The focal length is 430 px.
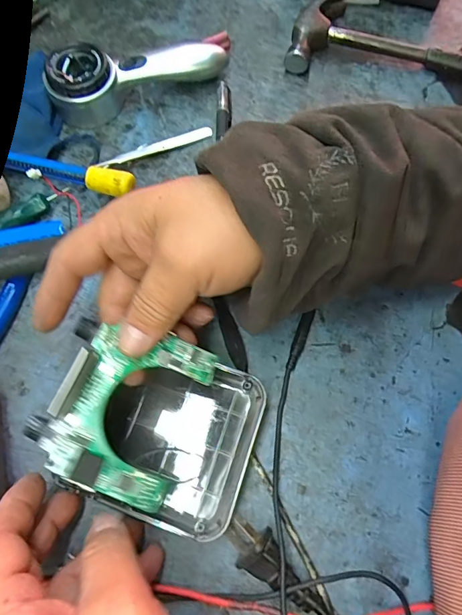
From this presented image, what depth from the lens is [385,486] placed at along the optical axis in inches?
10.38

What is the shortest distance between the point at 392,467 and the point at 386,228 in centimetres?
14.8

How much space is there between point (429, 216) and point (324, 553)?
20.3 cm

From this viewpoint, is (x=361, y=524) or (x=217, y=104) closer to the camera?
(x=361, y=524)

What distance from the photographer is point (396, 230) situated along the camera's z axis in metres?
0.24

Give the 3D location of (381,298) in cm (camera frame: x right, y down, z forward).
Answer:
(10.9, -0.7, 31.3)

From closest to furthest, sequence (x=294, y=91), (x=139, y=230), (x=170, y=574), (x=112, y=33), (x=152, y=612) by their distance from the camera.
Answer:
(x=152, y=612), (x=139, y=230), (x=170, y=574), (x=294, y=91), (x=112, y=33)

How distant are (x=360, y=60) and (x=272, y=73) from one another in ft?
0.28

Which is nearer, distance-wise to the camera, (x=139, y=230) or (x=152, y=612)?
(x=152, y=612)

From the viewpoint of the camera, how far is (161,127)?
38.1 cm

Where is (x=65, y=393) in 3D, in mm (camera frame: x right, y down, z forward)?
(-86, 45, 224)

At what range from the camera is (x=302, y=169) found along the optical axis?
0.21 meters

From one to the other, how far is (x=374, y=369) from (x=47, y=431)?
0.21 metres

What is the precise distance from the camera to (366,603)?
240mm

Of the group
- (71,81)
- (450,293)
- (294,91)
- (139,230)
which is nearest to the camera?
(139,230)

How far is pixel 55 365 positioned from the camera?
299 millimetres

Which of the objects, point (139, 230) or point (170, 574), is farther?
point (170, 574)

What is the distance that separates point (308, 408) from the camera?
28.3 centimetres

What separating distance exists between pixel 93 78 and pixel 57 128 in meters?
0.06

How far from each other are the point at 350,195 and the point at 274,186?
4.1cm

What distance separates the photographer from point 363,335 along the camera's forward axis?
11.89 inches

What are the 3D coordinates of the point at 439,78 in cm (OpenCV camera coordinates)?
(19.2, -21.1, 39.7)

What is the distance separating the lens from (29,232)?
0.31m
